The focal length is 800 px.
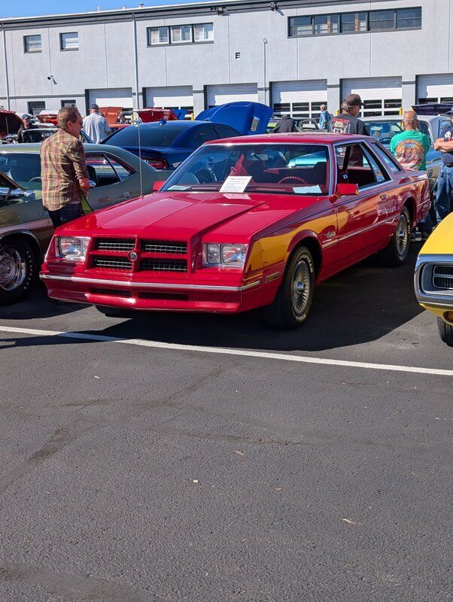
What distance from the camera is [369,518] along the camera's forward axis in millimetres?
3537

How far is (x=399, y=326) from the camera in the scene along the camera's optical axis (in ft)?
22.3

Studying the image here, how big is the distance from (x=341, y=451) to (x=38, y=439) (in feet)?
5.52

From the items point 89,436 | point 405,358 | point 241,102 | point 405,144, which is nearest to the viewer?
point 89,436

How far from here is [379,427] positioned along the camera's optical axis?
4582 millimetres

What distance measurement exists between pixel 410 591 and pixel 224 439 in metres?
1.65

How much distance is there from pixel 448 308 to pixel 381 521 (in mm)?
2316

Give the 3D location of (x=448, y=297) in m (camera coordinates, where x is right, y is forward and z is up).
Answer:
(1.50, 5.43, 0.02)

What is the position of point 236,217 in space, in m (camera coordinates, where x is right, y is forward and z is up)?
(0.08, 6.40, 0.66)

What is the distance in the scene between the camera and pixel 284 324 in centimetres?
655

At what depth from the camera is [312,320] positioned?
276 inches

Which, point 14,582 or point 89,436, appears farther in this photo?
point 89,436

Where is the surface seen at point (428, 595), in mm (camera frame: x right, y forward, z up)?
(744, 2953, -1084)

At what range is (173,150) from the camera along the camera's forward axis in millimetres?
12133

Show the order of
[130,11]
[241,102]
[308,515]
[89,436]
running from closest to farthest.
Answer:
1. [308,515]
2. [89,436]
3. [241,102]
4. [130,11]

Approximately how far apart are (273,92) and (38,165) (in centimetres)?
3426

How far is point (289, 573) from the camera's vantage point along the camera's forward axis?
3.11 meters

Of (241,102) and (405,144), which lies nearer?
(405,144)

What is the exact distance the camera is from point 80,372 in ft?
18.8

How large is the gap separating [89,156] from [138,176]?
26.7 inches

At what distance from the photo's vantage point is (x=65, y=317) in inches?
291

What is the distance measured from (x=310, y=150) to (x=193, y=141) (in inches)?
225
